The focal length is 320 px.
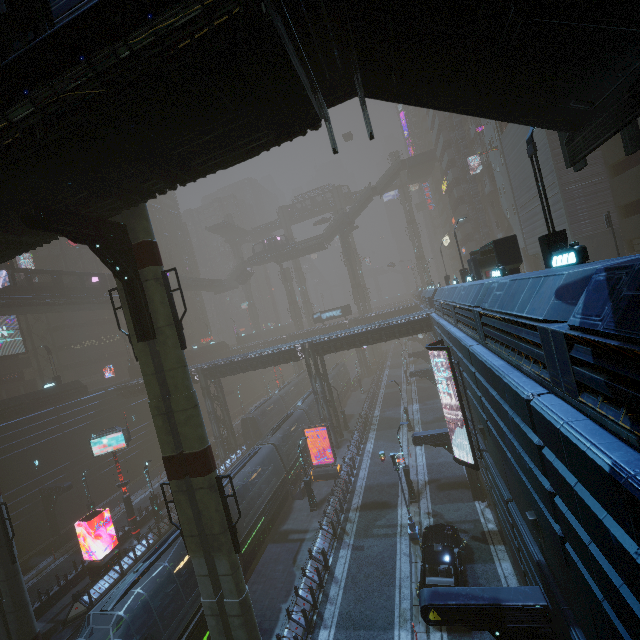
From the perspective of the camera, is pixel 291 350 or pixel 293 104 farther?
pixel 291 350

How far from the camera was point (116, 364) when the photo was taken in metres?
53.8

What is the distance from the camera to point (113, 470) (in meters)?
38.2

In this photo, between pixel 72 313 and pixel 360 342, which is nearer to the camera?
pixel 360 342

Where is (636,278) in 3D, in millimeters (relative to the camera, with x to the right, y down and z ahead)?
(3860, -506, 3902)

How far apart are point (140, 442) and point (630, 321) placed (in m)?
50.2

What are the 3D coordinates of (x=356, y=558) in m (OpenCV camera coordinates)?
(2.15, 14.07, 18.88)

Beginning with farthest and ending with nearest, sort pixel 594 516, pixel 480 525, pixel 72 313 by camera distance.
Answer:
1. pixel 72 313
2. pixel 480 525
3. pixel 594 516

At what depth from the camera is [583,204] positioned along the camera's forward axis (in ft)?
78.5

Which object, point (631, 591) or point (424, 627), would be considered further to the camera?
point (424, 627)

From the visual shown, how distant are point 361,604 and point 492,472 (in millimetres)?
9451

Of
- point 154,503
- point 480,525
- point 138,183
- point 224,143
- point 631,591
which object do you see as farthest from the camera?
point 154,503

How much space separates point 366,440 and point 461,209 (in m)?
38.7

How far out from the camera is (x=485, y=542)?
58.0 ft

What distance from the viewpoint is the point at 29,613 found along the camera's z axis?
17.7m

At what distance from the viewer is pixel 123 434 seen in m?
26.2

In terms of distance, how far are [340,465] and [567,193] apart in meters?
28.2

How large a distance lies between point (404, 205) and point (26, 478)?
80202 mm

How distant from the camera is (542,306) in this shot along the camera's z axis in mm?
6113

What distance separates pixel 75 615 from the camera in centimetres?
1972

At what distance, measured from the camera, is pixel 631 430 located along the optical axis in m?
3.84

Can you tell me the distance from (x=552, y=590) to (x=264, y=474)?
806 inches

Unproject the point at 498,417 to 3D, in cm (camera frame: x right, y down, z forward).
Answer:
(551, 301, 988)
